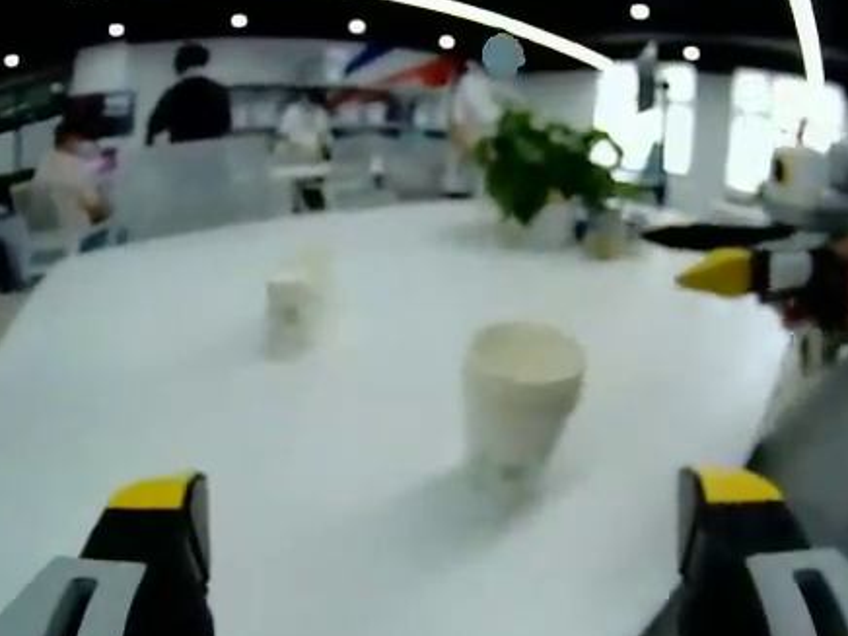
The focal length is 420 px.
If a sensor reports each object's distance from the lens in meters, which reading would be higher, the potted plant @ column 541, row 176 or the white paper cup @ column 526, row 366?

The potted plant.

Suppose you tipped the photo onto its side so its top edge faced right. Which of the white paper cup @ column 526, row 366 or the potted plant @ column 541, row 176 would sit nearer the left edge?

The white paper cup.

